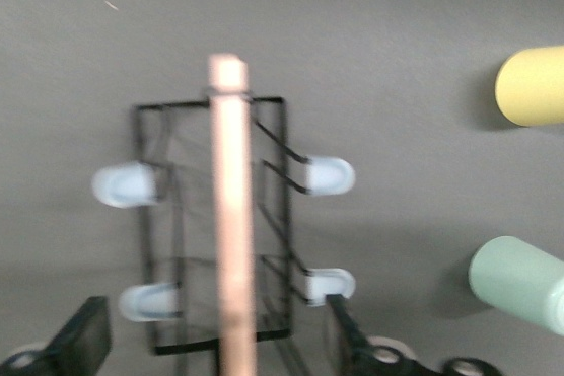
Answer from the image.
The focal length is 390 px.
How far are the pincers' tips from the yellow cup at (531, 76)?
0.357 meters

